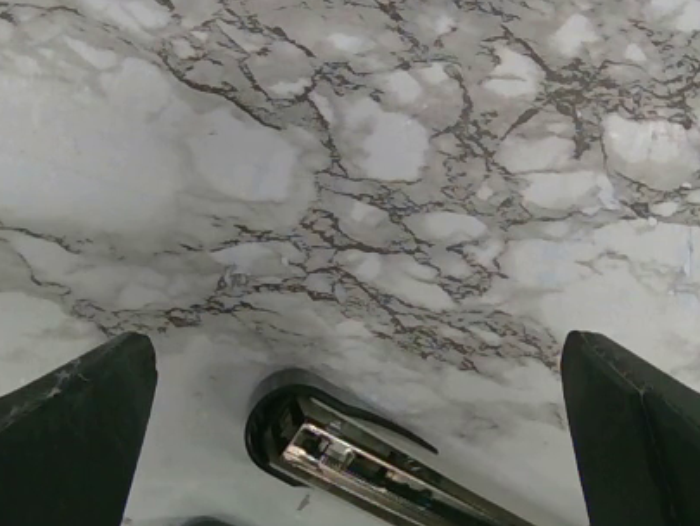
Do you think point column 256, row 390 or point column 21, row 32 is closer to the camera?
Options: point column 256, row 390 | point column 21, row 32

point column 21, row 32

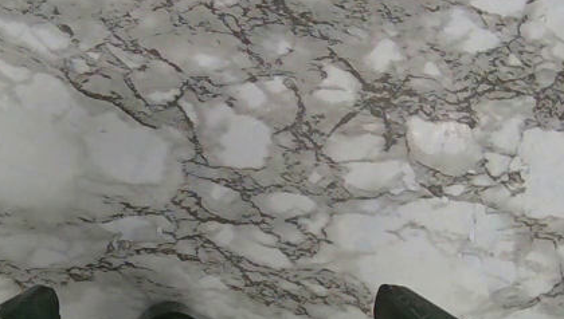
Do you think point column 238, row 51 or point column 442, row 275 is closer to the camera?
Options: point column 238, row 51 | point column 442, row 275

point column 238, row 51

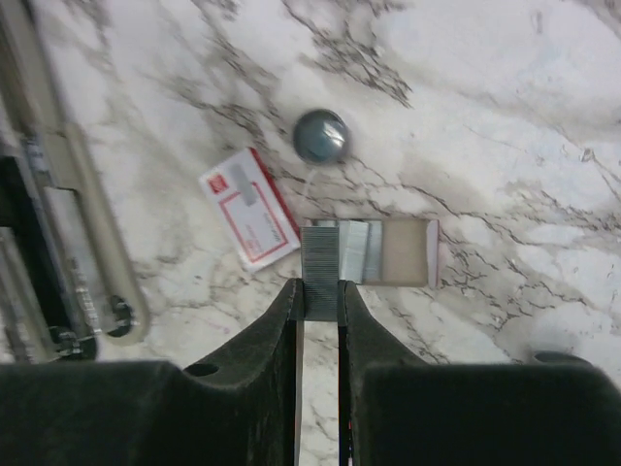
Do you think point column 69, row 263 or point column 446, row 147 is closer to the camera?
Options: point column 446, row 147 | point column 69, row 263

point column 446, row 147

